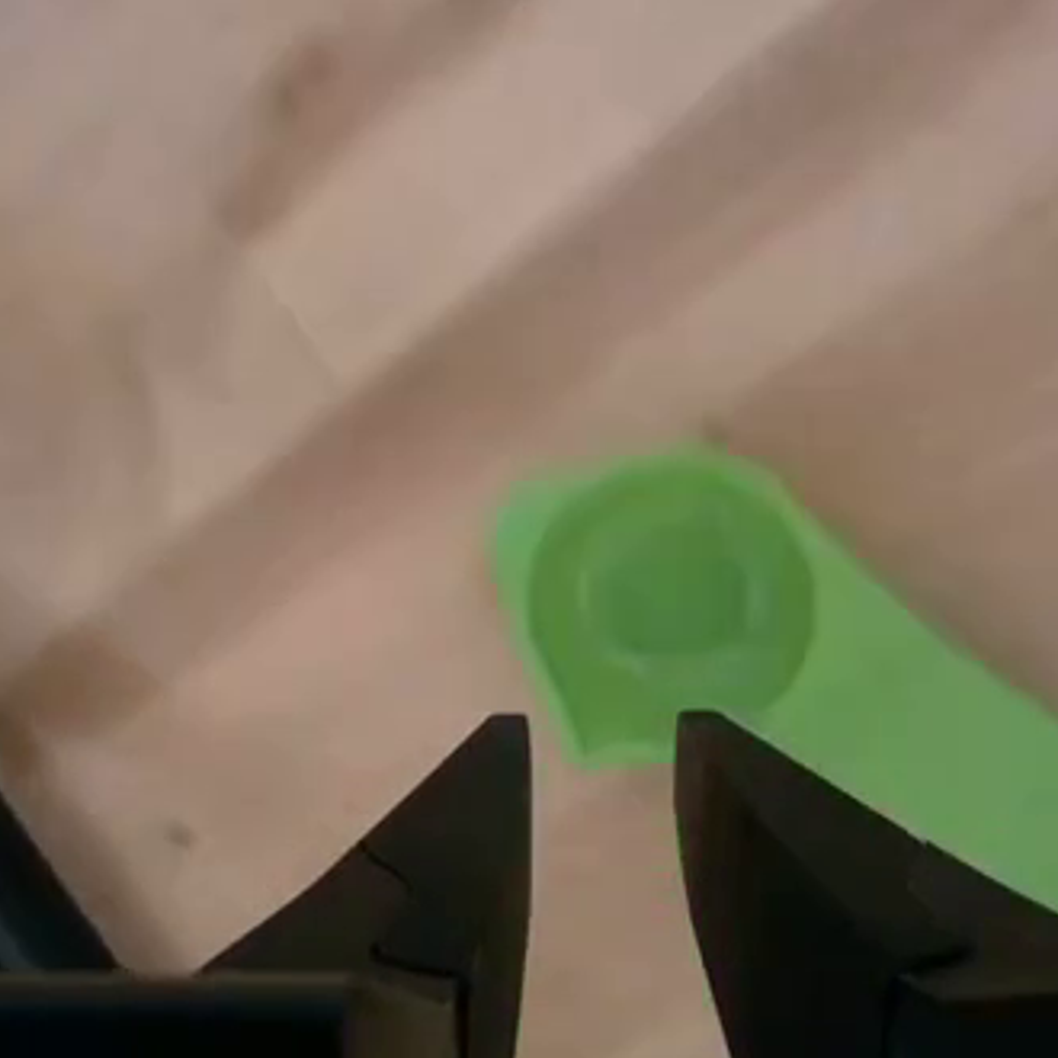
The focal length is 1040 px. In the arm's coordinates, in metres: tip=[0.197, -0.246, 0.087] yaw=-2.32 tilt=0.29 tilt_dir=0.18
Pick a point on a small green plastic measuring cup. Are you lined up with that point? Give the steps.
Small green plastic measuring cup: pixel (694, 604)
Where the gripper would land: (675, 593)
Error right in the picture: about 0.003 m
Error up in the picture: about -0.002 m
Picture right, in the arm's axes = (cos(yaw), sin(yaw)) = (cos(-2.32), sin(-2.32)) = (-0.681, -0.732)
Picture up, in the arm's axes = (-sin(yaw), cos(yaw)) = (0.732, -0.681)
Move = error right * picture right + error up * picture up = 0.003 * (-0.681, -0.732) + (-0.002) * (0.732, -0.681) = (-0.004, -0.001) m
Goal = tip + move = (0.197, -0.246) + (-0.004, -0.001) = (0.193, -0.247) m
Distance to move = sqrt((-0.004)^2 + (-0.001)^2) = 0.004 m
Lined up (within 0.02 m)? 0.004 < 0.02, so yes
